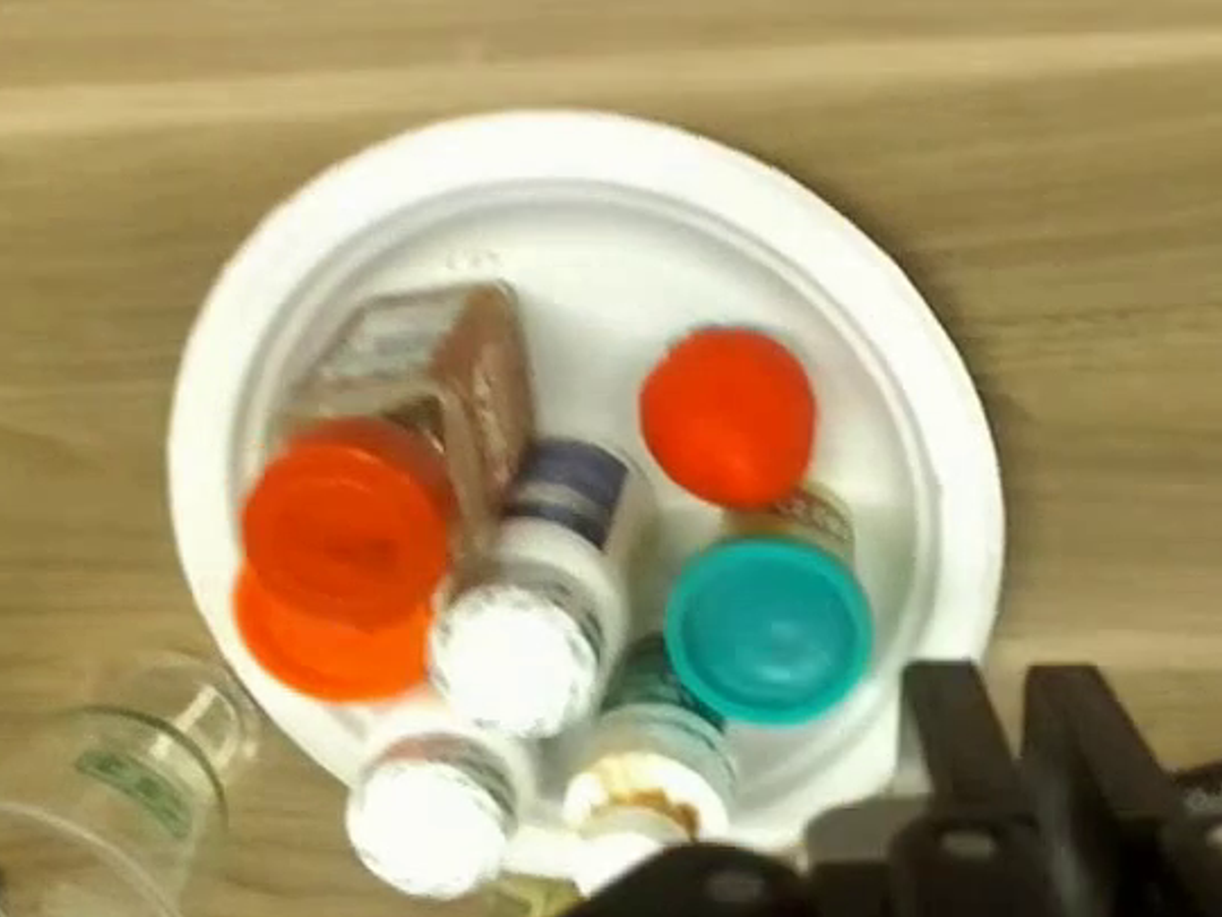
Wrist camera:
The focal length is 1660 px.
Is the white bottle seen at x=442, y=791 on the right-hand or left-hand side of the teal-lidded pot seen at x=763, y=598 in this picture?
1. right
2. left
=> 2.
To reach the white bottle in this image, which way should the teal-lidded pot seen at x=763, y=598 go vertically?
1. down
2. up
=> 1.
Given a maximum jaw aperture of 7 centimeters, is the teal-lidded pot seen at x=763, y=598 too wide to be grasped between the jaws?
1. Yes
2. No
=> 2.
